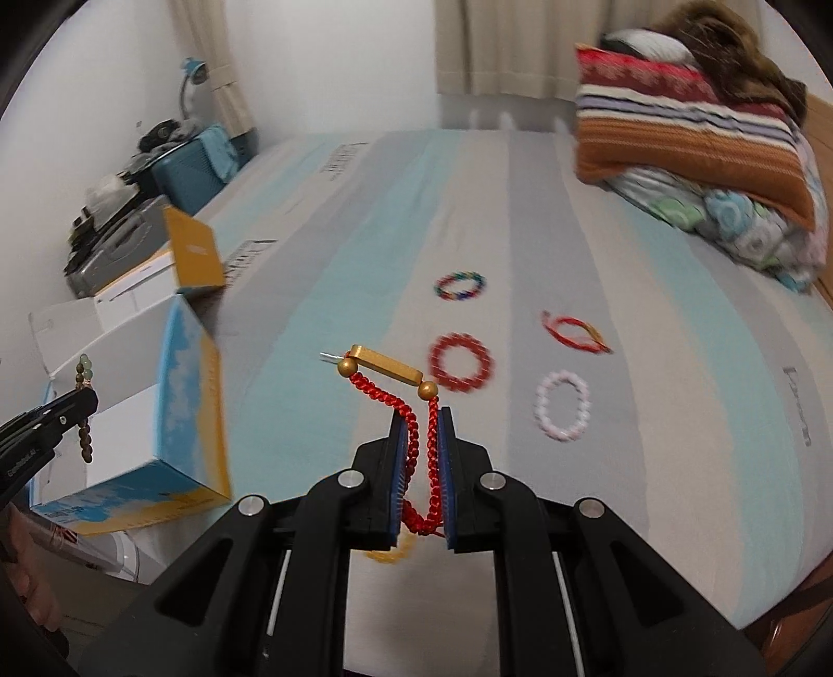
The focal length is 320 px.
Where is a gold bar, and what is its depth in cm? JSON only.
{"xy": [368, 358], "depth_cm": 11.9}
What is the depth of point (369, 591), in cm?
20.5
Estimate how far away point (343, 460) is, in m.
0.289
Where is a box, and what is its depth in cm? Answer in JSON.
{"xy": [157, 433], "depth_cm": 18.6}
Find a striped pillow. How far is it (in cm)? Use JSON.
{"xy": [652, 113], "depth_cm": 46.7}
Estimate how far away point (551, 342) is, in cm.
36.5
